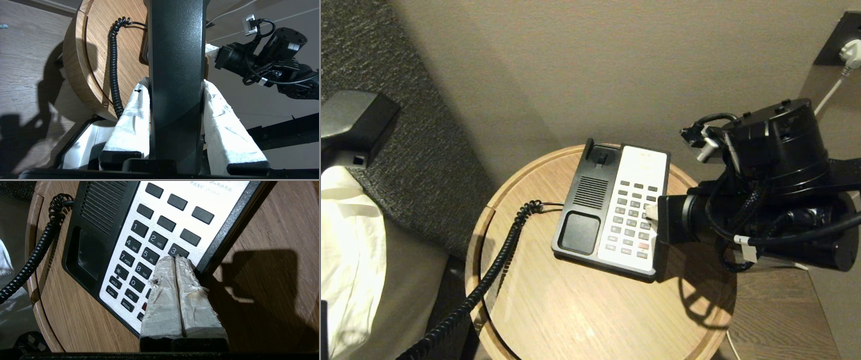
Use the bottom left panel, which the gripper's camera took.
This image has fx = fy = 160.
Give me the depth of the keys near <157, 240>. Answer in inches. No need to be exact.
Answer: About 5 in.
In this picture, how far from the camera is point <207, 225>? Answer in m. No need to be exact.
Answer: It's about 0.11 m away.
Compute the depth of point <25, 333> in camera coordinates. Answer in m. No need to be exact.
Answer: 0.48 m from the camera.
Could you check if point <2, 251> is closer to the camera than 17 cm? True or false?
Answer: false
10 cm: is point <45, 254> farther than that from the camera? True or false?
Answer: true
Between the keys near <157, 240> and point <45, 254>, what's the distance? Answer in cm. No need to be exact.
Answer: Close to 20 cm.
